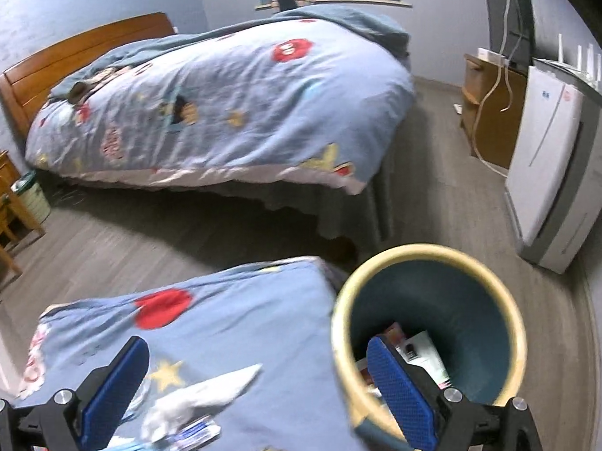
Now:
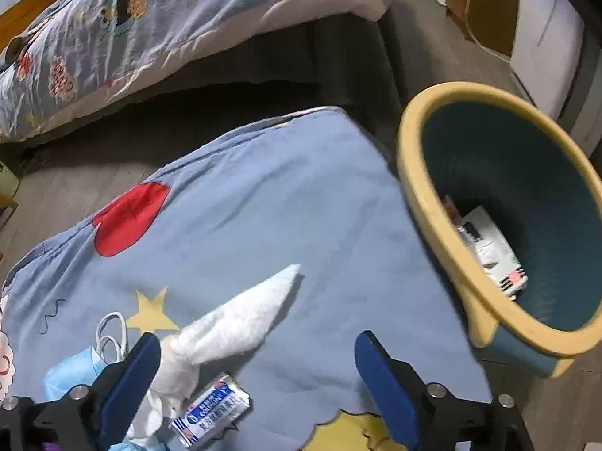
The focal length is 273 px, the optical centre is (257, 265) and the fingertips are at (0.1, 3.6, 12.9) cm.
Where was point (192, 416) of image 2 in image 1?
[183, 434]
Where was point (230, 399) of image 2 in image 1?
[208, 429]
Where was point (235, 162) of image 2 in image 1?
[237, 292]
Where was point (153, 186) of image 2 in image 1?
[183, 293]
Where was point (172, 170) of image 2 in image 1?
[197, 285]
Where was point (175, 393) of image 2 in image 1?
[177, 420]
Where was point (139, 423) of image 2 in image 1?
[149, 433]
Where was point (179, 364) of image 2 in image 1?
[182, 405]
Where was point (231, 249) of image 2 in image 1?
[225, 347]
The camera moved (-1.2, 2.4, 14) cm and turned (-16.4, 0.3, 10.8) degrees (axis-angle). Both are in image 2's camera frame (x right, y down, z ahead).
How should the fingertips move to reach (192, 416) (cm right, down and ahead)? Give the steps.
Match in image 1: (183, 434)
Lens distortion: too large to triangulate
Estimated depth ≈ 15.0 cm
Right of the camera ≈ -4.1 cm
Down from the camera ≈ 9.6 cm
Offset = (right, down, depth) − fingertips = (-4.1, 9.6, 15.0) − (0.1, 3.6, 12.9) = (-4.2, 6.0, 2.1) cm
Would closing now pinch that exact spot? no
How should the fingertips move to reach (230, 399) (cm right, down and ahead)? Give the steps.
Match in image 1: (208, 429)
Lens distortion: too large to triangulate
Estimated depth ≈ 15.0 cm
Right of the camera ≈ -1.6 cm
Down from the camera ≈ 8.2 cm
Offset = (right, down, depth) − fingertips = (-1.6, 8.2, 15.0) − (0.1, 3.6, 12.9) = (-1.7, 4.6, 2.1) cm
Would closing now pinch that exact spot? no
